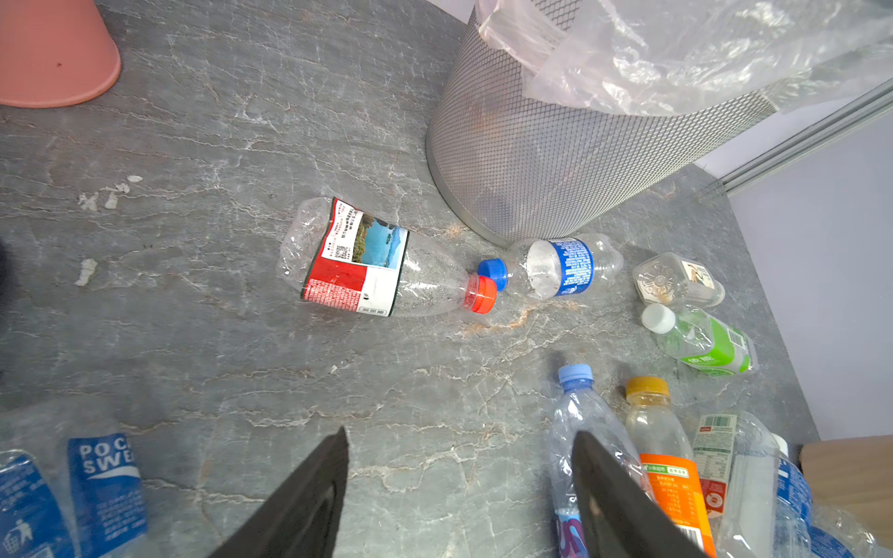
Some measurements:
Operator: Sorting the image centre and the blue label located at 107,485 by x ascending, which comes first, the object or the centre?
Robot: The object.
Operator: If the gripper were directly over the blue label located at 107,485 but should be over the blue-capped bottle located at 541,270, which way should it shift to correct the error, right or left?
Robot: Right.
Operator: With only the camera's flash as light, would the blue-capped bottle located at 541,270 receive less flash light than the blue label located at 107,485?
Robot: Yes.
Operator: If this photo were rotated 180 degrees, which would then sit nearer the bottom edge, the blue label located at 107,485 or the blue-capped bottle located at 541,270?
Robot: The blue-capped bottle.
Operator: If a photographer sorted just the blue label located at 107,485 and the blue-capped bottle located at 541,270 into near and far layers, would the blue-capped bottle located at 541,270 go in the background or the foreground?
Robot: The background.
